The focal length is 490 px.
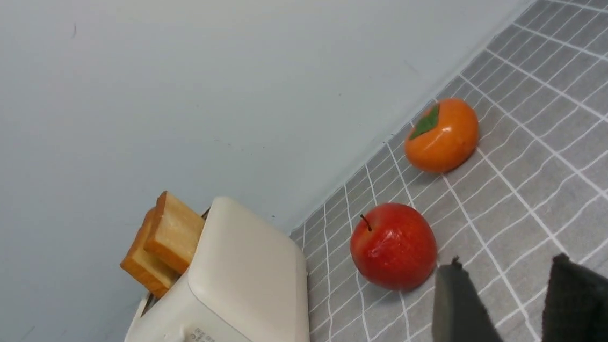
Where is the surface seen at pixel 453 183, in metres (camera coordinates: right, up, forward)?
(0.167, -0.014, 0.542)

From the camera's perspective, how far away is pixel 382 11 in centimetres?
72.7

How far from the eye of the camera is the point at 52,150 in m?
0.819

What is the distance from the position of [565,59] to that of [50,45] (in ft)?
2.303

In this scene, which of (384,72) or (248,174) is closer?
(384,72)

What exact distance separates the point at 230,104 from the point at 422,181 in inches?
13.75

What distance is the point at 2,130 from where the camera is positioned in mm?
798

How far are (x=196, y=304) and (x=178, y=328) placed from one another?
0.095 feet

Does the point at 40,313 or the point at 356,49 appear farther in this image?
the point at 40,313

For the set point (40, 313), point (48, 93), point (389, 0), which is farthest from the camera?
point (40, 313)

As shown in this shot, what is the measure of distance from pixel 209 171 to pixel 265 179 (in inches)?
3.83

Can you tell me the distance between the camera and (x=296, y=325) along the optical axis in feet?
1.713

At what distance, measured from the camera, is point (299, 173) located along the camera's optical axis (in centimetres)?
83.7

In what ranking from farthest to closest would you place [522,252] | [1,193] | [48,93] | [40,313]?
[40,313], [1,193], [48,93], [522,252]

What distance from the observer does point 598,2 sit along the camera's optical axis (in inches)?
21.64

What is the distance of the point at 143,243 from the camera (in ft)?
1.686

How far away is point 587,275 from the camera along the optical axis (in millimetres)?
98

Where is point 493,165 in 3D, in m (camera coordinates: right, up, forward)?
(0.198, 0.006, 0.504)

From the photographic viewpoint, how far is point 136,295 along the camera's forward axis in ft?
3.110

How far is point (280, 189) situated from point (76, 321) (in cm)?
50.2

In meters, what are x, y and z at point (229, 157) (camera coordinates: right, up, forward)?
(-0.127, 0.023, 0.830)

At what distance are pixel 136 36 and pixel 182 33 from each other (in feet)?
0.226
